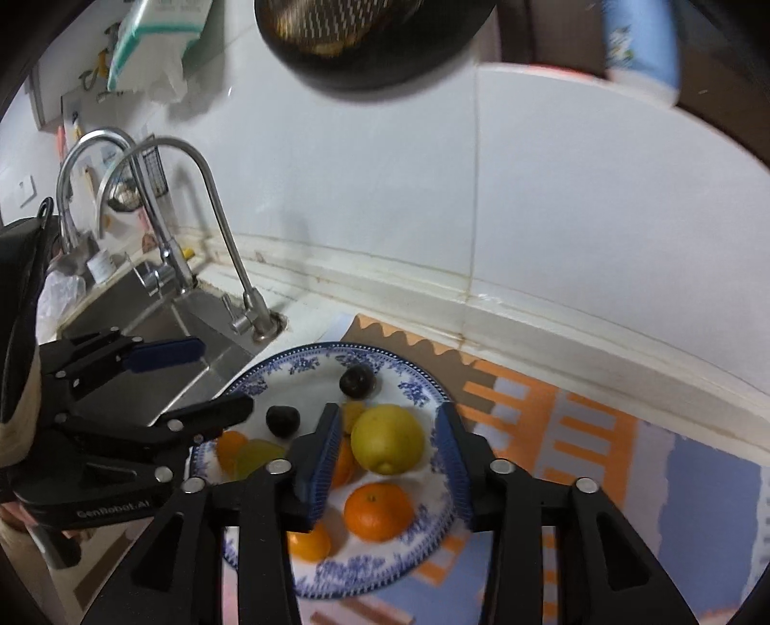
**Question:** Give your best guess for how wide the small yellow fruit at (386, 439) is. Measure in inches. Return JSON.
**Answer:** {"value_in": 1.8}

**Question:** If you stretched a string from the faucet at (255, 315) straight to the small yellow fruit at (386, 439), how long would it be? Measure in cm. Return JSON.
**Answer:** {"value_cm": 22.8}

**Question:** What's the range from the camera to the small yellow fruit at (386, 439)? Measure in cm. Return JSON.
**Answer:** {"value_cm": 16.7}

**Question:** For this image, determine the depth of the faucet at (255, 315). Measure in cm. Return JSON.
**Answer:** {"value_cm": 31.6}

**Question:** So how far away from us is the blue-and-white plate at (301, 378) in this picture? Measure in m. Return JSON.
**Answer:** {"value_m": 0.256}

